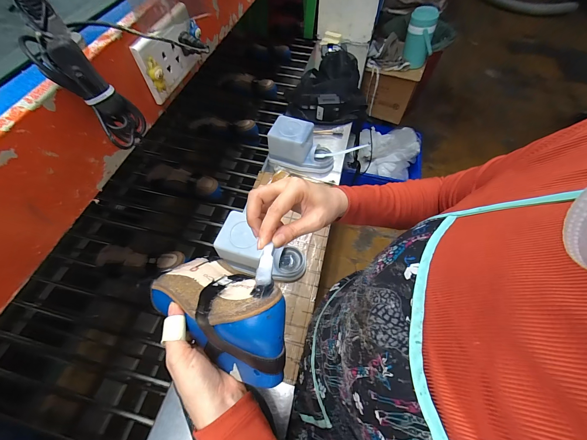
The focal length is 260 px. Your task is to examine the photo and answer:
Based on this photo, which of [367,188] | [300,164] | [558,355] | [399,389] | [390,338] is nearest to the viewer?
[558,355]

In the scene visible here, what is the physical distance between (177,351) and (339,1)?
53.16 inches

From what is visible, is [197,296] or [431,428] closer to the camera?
[431,428]

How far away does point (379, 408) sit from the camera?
7.43 inches

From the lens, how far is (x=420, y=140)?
1.555 metres

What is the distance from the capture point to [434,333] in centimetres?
17.9

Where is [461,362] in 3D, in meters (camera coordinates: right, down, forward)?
(0.100, 0.085, 0.156)

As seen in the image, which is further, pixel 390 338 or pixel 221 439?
pixel 221 439

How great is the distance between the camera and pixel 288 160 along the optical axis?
79.2cm

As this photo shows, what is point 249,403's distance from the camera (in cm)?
25.1

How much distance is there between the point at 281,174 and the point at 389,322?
0.577 meters

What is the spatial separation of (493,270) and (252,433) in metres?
0.239

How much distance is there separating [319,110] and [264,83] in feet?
0.992

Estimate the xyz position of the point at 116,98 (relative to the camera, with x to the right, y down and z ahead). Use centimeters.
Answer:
(-15.9, -11.0, 23.6)

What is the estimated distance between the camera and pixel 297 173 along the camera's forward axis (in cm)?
79.0

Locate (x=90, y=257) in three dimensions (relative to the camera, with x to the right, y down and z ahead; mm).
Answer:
(-785, 146, 1010)

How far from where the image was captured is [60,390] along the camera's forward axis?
80.7 centimetres

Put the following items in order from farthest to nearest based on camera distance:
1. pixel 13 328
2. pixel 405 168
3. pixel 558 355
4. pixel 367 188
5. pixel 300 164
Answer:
pixel 405 168 > pixel 13 328 > pixel 300 164 > pixel 367 188 > pixel 558 355

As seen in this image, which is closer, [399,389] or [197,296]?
[399,389]

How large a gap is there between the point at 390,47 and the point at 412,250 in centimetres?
143.3

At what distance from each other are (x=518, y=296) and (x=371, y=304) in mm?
99

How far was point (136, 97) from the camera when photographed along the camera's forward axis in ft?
1.072

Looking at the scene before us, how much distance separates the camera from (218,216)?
42.79 inches
